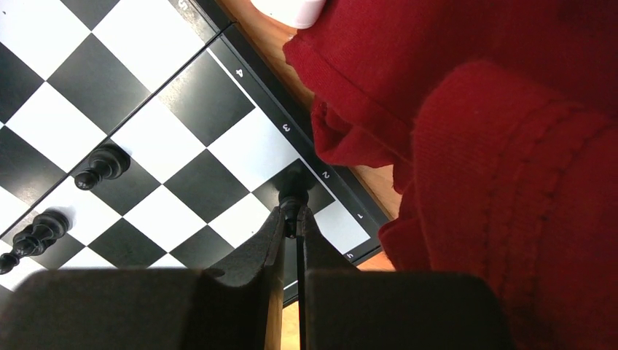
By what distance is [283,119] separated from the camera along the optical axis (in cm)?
14.5

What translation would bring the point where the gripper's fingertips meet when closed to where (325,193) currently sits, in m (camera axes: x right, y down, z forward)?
(0.016, -0.009, 0.015)

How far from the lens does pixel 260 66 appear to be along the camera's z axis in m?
0.135

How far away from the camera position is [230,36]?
12.8 cm

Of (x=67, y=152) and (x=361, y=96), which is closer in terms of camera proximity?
(x=361, y=96)

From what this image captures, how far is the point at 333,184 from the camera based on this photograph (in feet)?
0.530

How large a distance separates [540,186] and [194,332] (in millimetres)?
57

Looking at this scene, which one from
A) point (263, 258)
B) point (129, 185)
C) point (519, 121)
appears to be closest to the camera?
point (519, 121)

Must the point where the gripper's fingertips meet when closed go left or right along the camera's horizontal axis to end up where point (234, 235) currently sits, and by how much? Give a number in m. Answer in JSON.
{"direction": "left", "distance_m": 0.034}

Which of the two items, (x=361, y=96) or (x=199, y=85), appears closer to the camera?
(x=361, y=96)

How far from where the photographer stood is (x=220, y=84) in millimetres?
137

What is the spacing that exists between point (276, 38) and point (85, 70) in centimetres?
8.3

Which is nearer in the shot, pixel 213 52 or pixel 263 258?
pixel 263 258

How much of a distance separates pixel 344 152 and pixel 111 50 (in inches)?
4.15

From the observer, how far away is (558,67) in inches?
3.85

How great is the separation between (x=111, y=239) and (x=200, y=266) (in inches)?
1.97

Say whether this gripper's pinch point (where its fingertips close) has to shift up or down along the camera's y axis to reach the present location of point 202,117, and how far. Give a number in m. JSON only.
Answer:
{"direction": "up", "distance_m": 0.045}

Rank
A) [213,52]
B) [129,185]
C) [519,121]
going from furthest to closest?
[129,185]
[213,52]
[519,121]

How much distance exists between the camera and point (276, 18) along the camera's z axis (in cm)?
11.9

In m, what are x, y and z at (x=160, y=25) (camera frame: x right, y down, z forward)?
(-0.059, -0.060, 0.126)

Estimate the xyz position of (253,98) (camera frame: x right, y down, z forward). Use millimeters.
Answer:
(-23, -33, 140)

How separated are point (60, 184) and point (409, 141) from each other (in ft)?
0.546

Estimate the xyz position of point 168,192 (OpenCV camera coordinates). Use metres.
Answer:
(-0.070, 0.010, 0.160)

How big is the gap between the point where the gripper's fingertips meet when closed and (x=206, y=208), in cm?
4.9

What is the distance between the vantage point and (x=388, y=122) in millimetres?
103

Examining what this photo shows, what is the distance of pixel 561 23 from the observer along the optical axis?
0.096 m

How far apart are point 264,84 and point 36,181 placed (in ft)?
0.410
